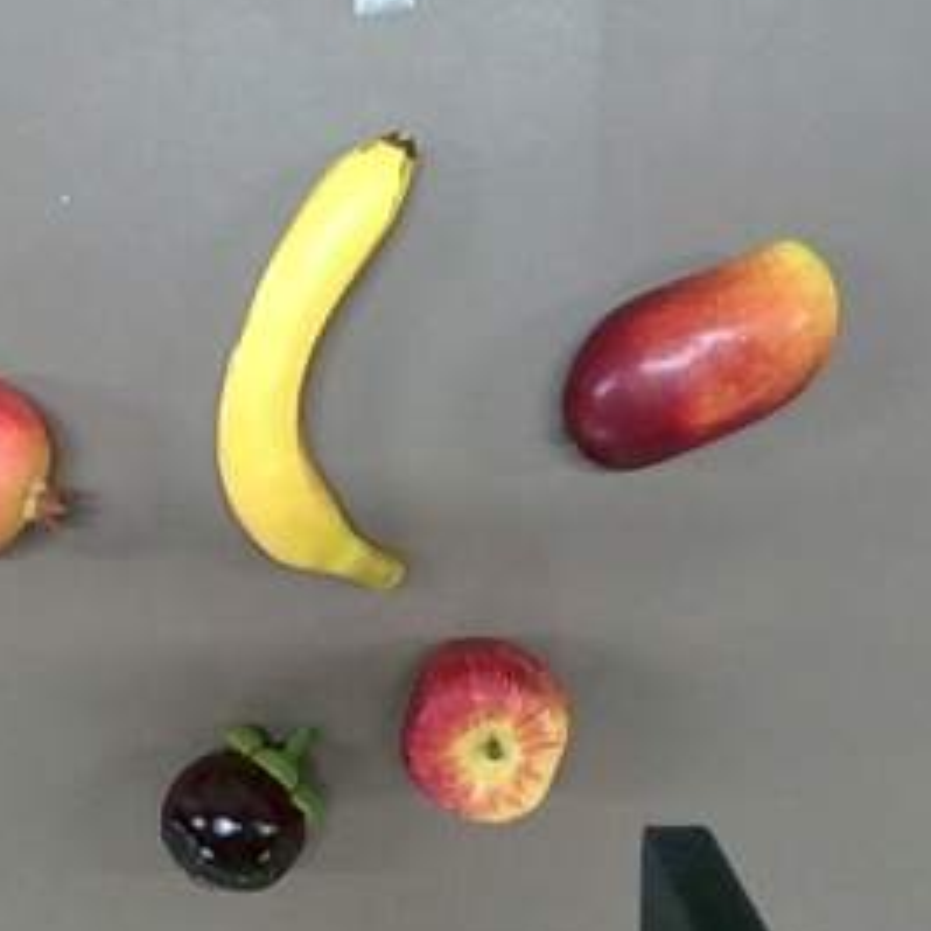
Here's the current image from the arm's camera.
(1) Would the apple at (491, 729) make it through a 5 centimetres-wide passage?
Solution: no
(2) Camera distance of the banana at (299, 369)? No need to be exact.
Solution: 56 centimetres
